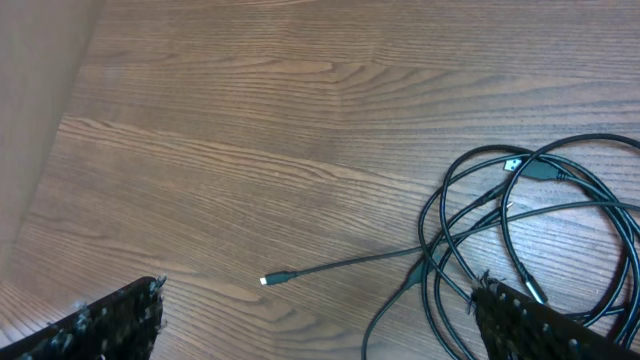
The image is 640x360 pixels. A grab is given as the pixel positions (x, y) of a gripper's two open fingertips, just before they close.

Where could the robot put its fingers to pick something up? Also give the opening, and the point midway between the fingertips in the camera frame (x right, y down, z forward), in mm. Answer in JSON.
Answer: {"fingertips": [[428, 223], [458, 220]], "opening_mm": 28, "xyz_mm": [118, 40, 313]}

